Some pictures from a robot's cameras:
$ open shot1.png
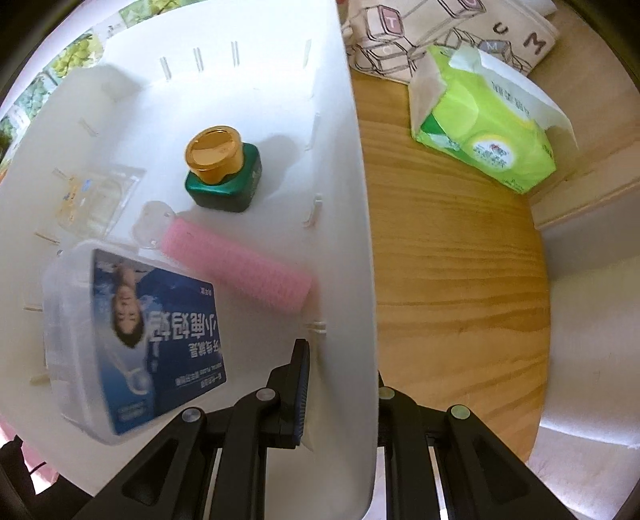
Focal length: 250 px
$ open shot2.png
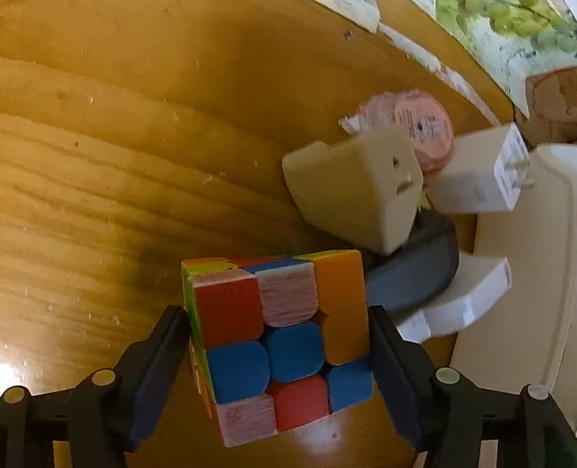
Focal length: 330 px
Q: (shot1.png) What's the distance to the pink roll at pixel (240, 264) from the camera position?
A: 4.7 inches
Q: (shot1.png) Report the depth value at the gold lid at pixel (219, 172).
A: 4.2 inches
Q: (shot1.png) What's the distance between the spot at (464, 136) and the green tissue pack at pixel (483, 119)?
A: 0.9 inches
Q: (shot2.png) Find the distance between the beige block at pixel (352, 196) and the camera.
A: 4.4 inches
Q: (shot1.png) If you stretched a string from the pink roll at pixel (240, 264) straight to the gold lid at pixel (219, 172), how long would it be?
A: 1.9 inches
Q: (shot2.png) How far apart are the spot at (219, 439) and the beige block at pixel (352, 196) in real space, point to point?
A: 5.2 inches
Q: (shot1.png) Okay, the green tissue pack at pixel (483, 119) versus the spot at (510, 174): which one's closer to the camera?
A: The green tissue pack at pixel (483, 119)
